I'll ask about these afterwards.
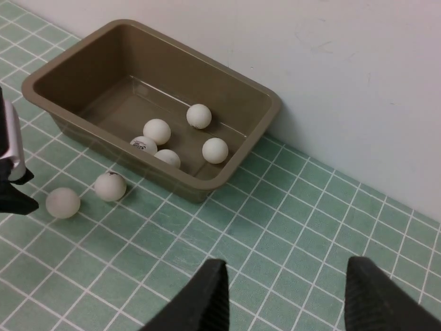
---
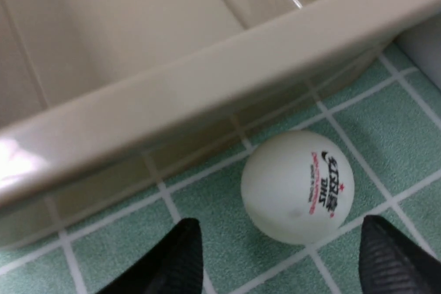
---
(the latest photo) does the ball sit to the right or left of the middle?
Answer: Right
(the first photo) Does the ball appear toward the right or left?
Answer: Left
